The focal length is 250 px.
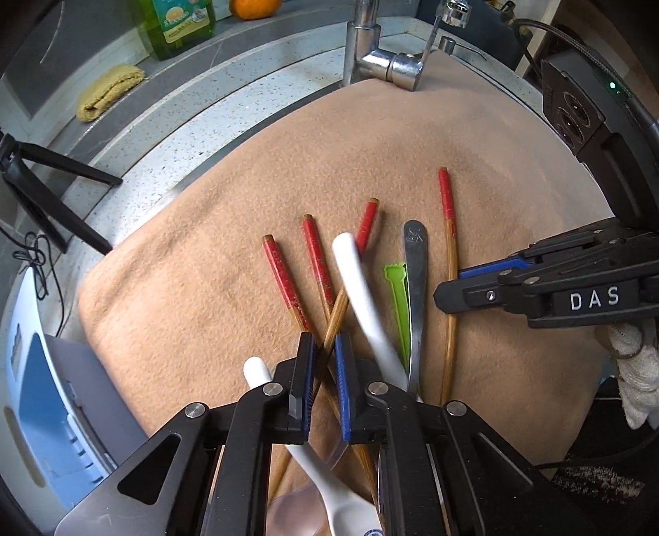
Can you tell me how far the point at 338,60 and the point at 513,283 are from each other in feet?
1.307

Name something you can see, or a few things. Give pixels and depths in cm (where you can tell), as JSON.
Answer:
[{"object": "chopstick", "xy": [368, 220], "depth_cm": 15.7}, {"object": "yellow rag", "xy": [109, 90]}, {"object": "green soap bottle", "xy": [177, 24]}, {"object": "chrome faucet", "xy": [366, 54]}, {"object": "tan cloth", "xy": [370, 144], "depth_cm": 17.8}, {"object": "black tripod", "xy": [41, 193]}]

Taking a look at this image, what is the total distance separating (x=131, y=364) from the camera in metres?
0.128

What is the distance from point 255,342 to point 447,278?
0.413ft

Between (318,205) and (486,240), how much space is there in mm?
124

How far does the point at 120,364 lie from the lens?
0.127m

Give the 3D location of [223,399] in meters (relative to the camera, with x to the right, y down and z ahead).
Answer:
(-0.060, 0.074, 0.127)

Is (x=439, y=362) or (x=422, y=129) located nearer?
(x=439, y=362)

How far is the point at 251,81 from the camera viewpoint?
268mm

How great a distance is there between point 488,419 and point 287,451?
0.131 meters

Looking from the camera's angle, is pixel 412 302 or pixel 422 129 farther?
pixel 422 129

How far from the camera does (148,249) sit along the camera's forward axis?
149 mm

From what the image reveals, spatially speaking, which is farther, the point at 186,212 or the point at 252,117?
the point at 252,117

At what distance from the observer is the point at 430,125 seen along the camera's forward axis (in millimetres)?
187

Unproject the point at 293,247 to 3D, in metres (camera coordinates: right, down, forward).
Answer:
(-0.019, -0.016, 0.156)

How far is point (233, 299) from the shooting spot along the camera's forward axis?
14.5 centimetres

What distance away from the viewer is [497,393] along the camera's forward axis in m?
0.128

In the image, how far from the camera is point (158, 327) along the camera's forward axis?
0.137 metres
